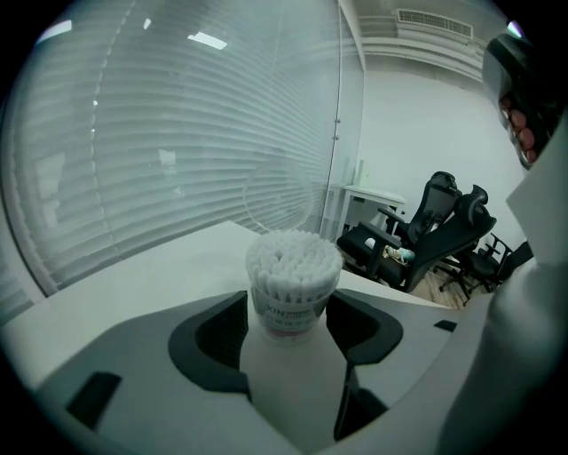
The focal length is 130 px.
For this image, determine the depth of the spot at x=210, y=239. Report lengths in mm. 209 mm
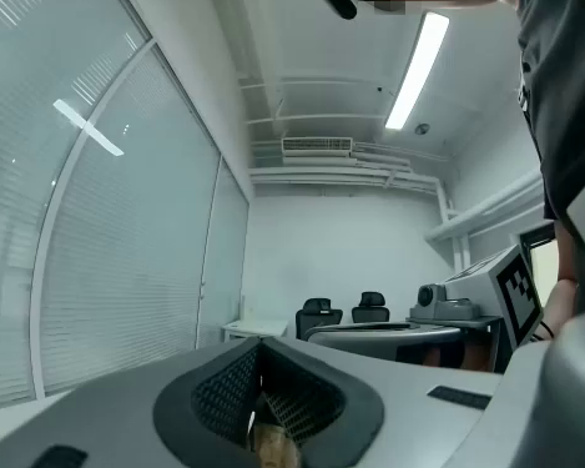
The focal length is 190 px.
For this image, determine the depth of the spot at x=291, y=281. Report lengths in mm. 2341 mm
